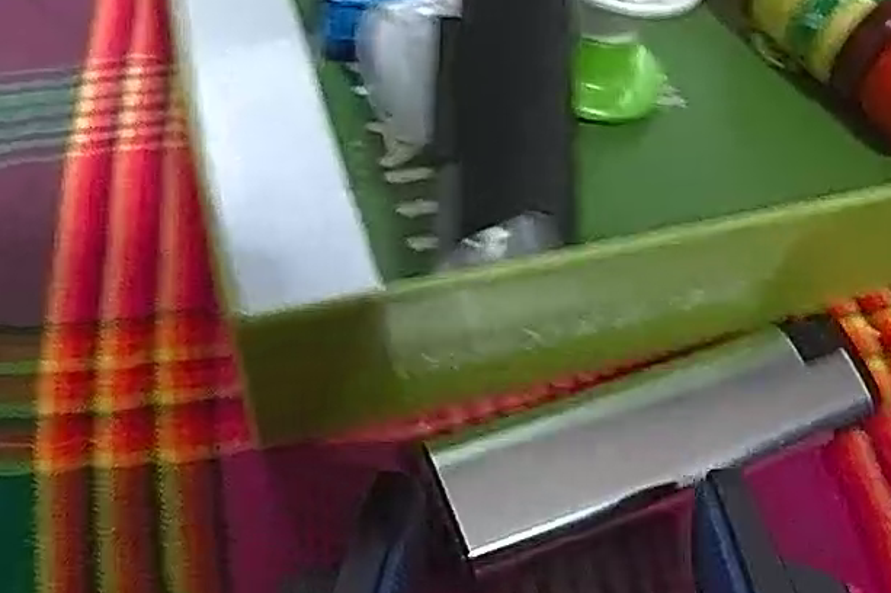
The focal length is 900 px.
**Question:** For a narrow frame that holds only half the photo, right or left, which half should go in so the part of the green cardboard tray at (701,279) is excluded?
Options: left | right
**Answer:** left

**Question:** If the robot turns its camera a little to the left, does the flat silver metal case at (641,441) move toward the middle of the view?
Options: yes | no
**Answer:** no

